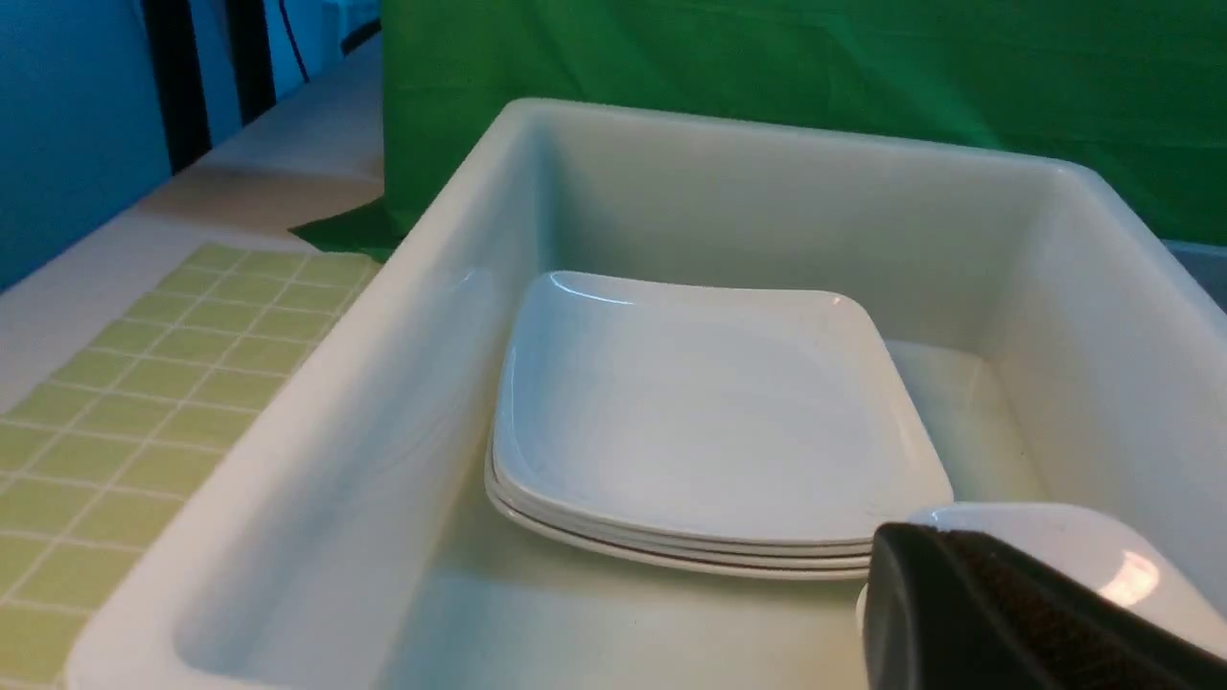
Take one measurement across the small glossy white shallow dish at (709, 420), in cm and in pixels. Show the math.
Physical span ≈ 23.6 cm
Edge pixels: (500, 395), (924, 428)
Span in pixels = √((924 − 500)² + (428 − 395)²) = 425 px
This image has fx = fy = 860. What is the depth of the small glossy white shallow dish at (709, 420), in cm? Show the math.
Distance from the camera = focal length × physical span / span in pixels = 860 × 23.6 / 425 = 47.8 cm
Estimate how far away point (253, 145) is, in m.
0.874
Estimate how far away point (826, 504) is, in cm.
44.8
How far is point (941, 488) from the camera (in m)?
0.444
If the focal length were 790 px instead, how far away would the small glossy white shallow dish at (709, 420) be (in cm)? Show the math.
Distance from the camera = focal length × physical span / span in pixels = 790 × 23.6 / 425 = 43.9 cm
